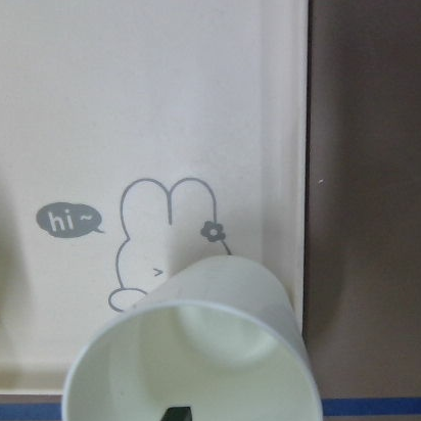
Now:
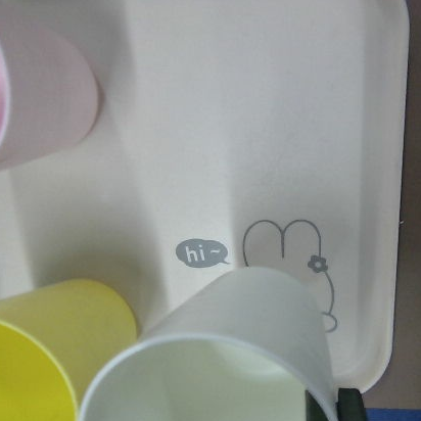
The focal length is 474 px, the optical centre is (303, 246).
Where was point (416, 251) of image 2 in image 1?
[332, 213]
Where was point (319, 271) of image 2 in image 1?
[215, 240]
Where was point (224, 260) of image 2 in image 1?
[97, 228]
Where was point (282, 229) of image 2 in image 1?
[168, 190]
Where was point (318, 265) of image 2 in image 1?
[213, 232]
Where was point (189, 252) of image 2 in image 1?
[53, 219]
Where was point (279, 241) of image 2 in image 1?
[165, 205]
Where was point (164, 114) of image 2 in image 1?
[6, 44]
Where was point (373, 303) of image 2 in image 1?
[284, 277]
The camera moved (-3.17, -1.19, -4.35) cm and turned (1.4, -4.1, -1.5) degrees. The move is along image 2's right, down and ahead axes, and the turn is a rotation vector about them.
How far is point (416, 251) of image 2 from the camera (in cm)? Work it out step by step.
In image 1: (332, 213)
Lens distortion: small
With the camera's turn undone = (332, 213) rotated by (-1.4, 4.1, 1.5) degrees = (367, 226)
Shift in x = 367 − 416 = -49 px
Pixels from centre = 367 − 303 = 64 px
Depth = (focal length × move right − pixels from centre × move ahead) ÷ shift = (474 × (-3.17) − 64 × (-4.35)) ÷ (-49) = (-1502.58 − (-278.4)) ÷ (-49) = -1224.18 ÷ (-49) = 25.0 cm
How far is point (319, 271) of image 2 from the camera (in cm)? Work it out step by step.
In image 1: (215, 240)
Lens distortion: small
With the camera's turn undone = (215, 240) rotated by (-1.4, 4.1, 1.5) degrees = (250, 250)
Shift in x = 250 − 319 = -69 px
Pixels from centre = 250 − 303 = -53 px
Depth = (focal length × move right − pixels from centre × move ahead) ÷ shift = (474 × (-3.17) − (-53) × (-4.35)) ÷ (-69) = (-1502.58 − 230.55) ÷ (-69) = -1733.13 ÷ (-69) = 25.1 cm
